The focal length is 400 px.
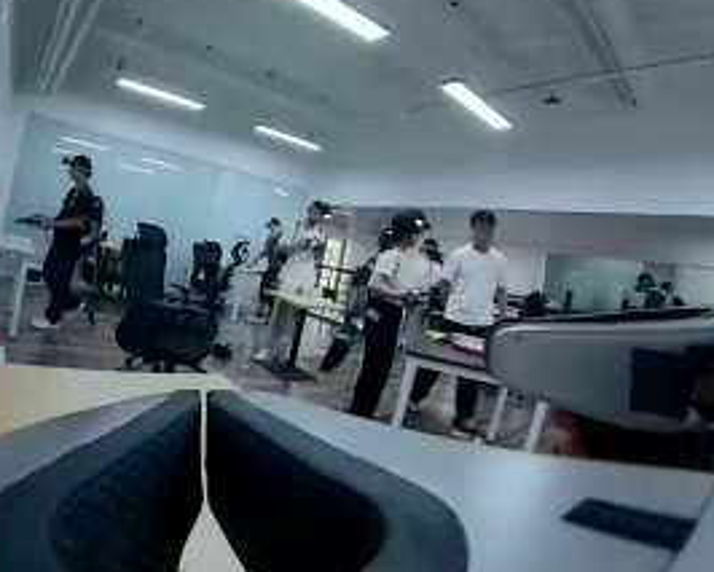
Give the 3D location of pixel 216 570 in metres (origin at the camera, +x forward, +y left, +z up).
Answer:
(0.440, 0.137, -0.351)

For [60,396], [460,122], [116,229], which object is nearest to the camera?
[60,396]

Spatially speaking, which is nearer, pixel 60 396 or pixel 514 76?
pixel 60 396

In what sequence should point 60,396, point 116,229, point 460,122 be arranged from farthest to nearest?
1. point 460,122
2. point 116,229
3. point 60,396

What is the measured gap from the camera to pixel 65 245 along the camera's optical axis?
292.5 centimetres

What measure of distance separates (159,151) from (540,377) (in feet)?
16.474

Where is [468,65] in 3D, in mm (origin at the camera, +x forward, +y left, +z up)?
(4220, -1350, 2284)

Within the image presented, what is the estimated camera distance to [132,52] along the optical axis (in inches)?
149.46

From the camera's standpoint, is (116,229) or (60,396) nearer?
(60,396)

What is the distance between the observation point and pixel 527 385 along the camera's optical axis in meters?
0.156

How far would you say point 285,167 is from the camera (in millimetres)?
5246

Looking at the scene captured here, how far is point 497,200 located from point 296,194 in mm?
2574

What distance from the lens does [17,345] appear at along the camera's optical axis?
88.08 inches

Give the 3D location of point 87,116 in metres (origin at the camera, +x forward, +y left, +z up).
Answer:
(3.668, 3.027, 1.934)

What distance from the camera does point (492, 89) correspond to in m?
4.742

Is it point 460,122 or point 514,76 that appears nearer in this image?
point 514,76

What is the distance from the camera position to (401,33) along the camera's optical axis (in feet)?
12.226

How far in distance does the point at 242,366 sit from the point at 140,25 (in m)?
4.016

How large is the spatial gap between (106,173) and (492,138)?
4864 mm

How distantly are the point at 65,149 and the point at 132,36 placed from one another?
1679mm

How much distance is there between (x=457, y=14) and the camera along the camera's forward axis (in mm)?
3307

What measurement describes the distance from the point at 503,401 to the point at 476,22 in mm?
3158

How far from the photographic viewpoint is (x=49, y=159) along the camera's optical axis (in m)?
3.537
